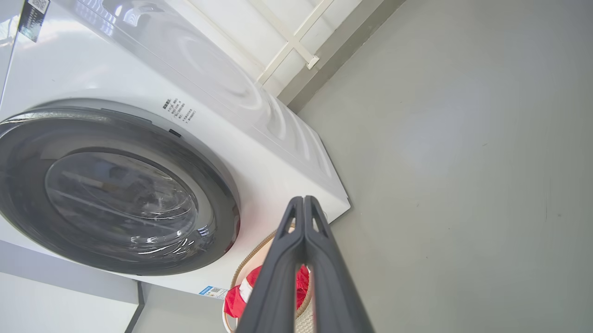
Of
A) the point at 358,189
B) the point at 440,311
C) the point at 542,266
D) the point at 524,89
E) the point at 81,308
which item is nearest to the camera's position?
the point at 542,266

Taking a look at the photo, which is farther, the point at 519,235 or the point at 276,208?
the point at 276,208

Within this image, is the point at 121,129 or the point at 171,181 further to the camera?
the point at 171,181

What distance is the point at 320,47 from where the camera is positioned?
1132 mm

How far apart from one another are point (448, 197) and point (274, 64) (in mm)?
916

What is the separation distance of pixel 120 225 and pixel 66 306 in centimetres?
117.1

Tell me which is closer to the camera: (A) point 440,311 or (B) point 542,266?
(B) point 542,266

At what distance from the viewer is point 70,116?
1.015 feet

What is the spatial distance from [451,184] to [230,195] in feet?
1.392

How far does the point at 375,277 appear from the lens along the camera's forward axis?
1.466 ft

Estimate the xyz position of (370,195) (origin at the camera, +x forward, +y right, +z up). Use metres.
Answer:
(0.564, 0.183, -0.077)

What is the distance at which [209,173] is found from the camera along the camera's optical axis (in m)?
0.398

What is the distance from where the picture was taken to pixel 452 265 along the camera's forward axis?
359 millimetres

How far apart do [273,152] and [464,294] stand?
385mm

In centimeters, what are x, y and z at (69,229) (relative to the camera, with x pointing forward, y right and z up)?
(47.7, -50.2, -14.3)

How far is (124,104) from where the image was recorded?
349 mm

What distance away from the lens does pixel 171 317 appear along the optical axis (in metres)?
1.058

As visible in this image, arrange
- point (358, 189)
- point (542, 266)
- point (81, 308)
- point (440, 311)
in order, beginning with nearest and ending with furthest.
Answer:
point (542, 266)
point (440, 311)
point (358, 189)
point (81, 308)

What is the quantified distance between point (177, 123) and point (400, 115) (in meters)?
0.557

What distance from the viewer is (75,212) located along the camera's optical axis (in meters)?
0.475

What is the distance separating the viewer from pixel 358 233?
0.534 meters

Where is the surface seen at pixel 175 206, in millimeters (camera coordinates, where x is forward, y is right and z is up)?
(510, -275, -93)

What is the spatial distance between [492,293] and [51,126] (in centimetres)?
67.9
